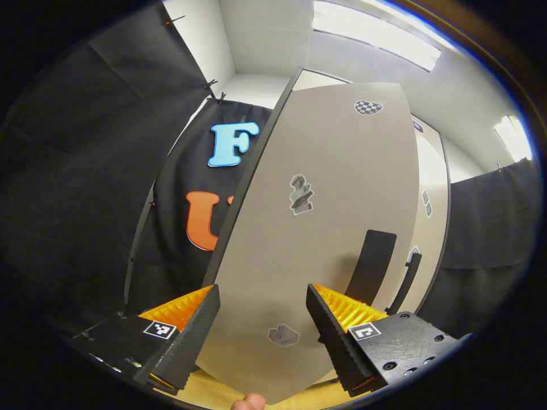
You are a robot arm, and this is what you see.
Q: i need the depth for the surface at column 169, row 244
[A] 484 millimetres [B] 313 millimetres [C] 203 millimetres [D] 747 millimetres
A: [D] 747 millimetres
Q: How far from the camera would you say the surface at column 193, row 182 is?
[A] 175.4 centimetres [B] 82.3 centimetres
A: [B] 82.3 centimetres
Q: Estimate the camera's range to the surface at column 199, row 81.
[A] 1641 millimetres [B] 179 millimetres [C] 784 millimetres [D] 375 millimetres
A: [C] 784 millimetres
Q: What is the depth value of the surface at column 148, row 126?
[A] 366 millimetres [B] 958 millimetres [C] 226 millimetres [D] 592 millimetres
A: [D] 592 millimetres
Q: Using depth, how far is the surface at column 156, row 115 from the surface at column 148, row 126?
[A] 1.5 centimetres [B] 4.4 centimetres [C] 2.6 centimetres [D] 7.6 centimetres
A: [D] 7.6 centimetres
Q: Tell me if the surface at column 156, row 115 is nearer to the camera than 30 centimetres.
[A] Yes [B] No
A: [B] No
